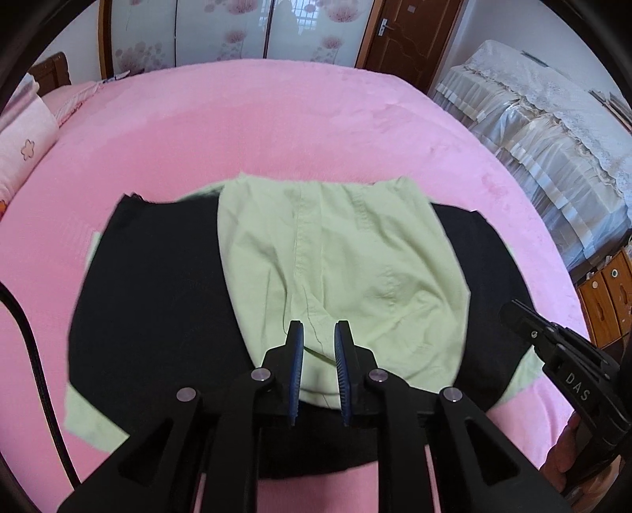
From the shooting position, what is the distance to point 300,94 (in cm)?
54.0

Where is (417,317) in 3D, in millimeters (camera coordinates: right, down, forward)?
(101, 50, 221)

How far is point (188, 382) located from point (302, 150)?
0.36m

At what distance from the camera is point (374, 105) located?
1.891 ft

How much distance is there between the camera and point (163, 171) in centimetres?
29.3

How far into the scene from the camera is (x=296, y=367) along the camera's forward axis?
0.285ft

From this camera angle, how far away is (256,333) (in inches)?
7.05

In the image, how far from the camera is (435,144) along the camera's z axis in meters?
0.49

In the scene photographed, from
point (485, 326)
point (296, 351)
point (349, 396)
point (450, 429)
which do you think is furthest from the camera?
point (485, 326)

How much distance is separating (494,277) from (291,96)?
0.61 metres

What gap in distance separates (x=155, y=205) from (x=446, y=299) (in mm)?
348

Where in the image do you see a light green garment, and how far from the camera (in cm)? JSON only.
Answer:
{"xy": [340, 261], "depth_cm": 23.6}

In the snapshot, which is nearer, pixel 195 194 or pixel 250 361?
pixel 250 361

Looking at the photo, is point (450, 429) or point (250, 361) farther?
point (250, 361)

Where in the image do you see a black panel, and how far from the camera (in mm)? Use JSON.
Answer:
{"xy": [158, 300], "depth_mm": 185}

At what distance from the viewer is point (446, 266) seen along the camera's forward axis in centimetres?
24.9

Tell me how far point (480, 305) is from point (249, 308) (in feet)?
0.84

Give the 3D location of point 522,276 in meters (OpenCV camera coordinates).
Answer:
(0.320, 0.013, 0.273)

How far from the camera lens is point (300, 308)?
201 millimetres

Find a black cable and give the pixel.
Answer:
(32, 355)

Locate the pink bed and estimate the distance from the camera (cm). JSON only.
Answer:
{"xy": [277, 138], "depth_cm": 37.5}
